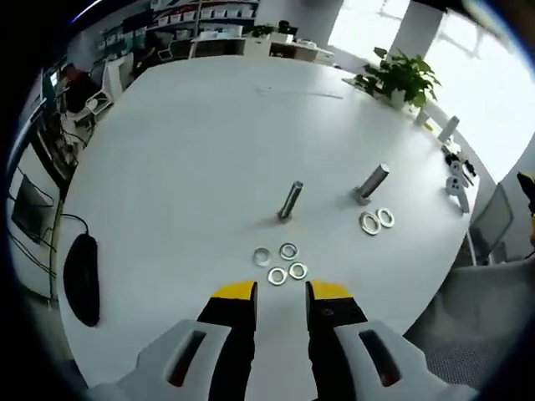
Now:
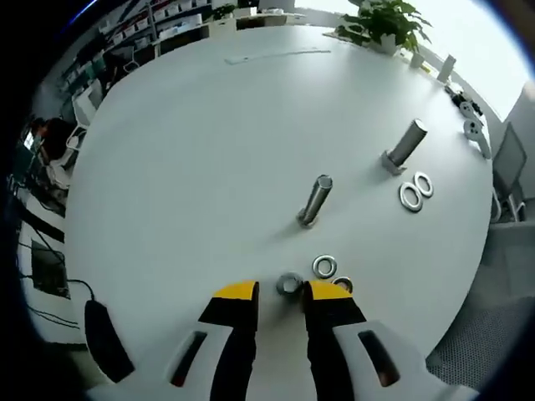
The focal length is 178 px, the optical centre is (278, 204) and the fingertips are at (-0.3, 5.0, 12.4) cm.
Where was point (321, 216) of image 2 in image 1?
[294, 217]
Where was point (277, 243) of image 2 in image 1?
[252, 231]
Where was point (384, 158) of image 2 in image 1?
[354, 191]
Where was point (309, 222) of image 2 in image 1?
[284, 218]
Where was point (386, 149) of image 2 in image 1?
[358, 185]
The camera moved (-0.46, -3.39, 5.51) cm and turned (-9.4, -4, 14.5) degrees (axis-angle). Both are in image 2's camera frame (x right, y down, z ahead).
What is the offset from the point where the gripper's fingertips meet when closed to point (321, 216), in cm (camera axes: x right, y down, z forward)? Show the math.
Match in image 1: (294, 217)
Lens distortion: small
Corrected for the turn = (294, 217) rotated by (9.4, 4, -14.5) degrees = (306, 182)
Disparity in y = 182 - 216 = -34 px
Pixels from centre = 182 - 204 = -22 px
Depth = (focal length · move down - pixels from centre · move ahead) / disparity = (178 · (-3.39) - (-22) · 5.51) / (-34) = (-603.42 - (-121.22)) / (-34) = -482.2 / (-34) = 14.2 cm
Right of the camera = (x - centre x) · depth / focal length = (321 - 278) · 14.2 / 178 = 3.4 cm
Down from the camera = (y - centre y) · depth / focal length = (216 - 204) · 14.2 / 178 = 1.0 cm
Offset = (right, down, depth) - fingertips = (3.4, 1.0, 14.2) - (-0.3, 5.0, 12.4) = (3.7, -4.0, 1.8) cm
Between the fingers? no
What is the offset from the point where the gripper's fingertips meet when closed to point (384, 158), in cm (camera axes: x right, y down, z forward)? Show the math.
Match in image 1: (354, 191)
Lens distortion: too large to triangulate
Depth ≈ 16.6 cm
Right of the camera ≈ 11.7 cm
Down from the camera ≈ -5.1 cm
Offset = (right, down, depth) - fingertips = (11.7, -5.1, 16.6) - (-0.3, 5.0, 12.4) = (12.0, -10.1, 4.2) cm
Between the fingers? no
